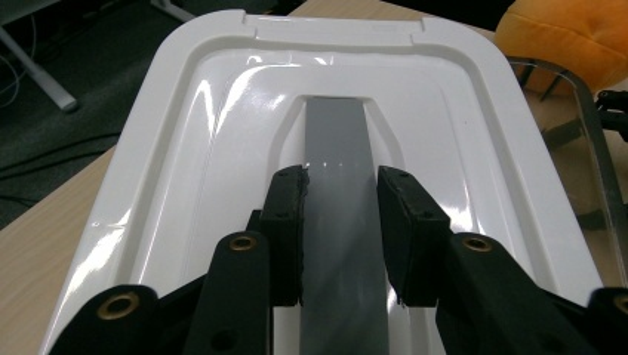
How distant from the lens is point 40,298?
294 mm

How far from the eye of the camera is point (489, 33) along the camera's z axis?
19.07 inches

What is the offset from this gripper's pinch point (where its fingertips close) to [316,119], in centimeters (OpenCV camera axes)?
(-0.9, -2.9, 1.0)

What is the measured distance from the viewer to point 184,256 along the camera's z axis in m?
0.100

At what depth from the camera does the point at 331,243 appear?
0.092m

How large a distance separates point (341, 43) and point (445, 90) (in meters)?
0.056

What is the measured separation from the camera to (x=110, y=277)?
8.8 centimetres

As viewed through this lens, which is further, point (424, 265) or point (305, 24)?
point (305, 24)

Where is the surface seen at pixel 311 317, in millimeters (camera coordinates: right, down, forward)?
(0, 36, 82)

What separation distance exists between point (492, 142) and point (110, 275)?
14.3 centimetres

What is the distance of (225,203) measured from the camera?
4.43 inches

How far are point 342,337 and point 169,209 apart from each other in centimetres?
7.2

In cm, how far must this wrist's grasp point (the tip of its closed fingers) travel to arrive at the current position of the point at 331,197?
1.5

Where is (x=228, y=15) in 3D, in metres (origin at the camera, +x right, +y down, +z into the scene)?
(-0.044, -0.085, 0.168)

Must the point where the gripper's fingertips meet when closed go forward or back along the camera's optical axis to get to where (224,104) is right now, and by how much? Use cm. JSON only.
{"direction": "forward", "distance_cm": 3.4}

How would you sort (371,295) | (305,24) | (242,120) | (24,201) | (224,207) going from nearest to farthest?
1. (371,295)
2. (224,207)
3. (242,120)
4. (305,24)
5. (24,201)

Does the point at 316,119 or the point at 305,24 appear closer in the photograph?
the point at 316,119

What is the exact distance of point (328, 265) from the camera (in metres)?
0.089

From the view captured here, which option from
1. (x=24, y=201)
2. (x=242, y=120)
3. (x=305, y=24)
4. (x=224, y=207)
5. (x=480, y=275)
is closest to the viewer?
(x=480, y=275)

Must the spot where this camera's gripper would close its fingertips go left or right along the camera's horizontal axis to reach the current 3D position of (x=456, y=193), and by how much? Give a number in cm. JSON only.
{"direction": "right", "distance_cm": 4.1}

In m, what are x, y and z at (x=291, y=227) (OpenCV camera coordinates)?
(-0.005, 0.012, 0.075)

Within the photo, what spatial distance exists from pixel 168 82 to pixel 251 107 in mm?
36

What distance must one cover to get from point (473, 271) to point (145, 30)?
212.1cm

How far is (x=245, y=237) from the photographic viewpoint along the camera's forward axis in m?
0.071

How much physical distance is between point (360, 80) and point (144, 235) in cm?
11.4

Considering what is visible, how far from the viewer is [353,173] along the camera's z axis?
4.14 inches

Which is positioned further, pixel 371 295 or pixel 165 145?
pixel 165 145
